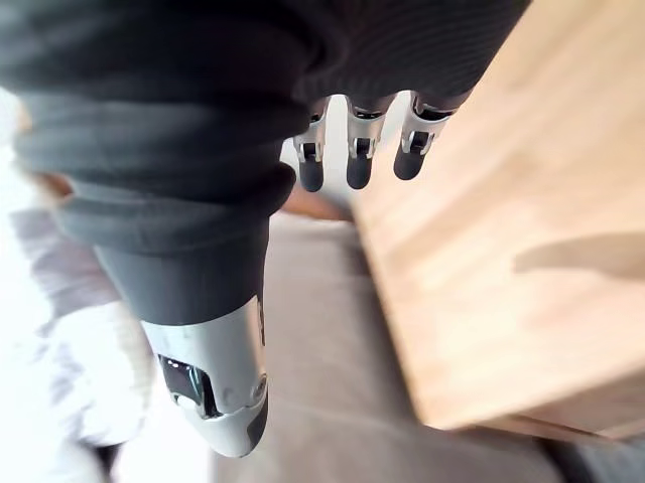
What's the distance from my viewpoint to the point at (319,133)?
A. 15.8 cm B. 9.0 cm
A.
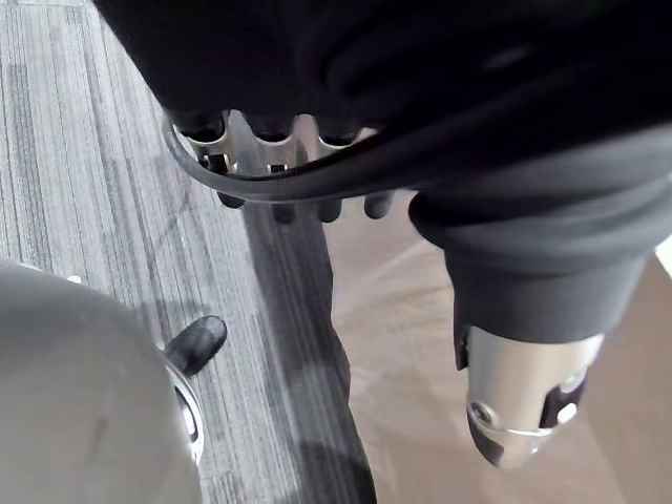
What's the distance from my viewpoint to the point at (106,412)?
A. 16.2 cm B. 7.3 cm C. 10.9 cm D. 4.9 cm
A.
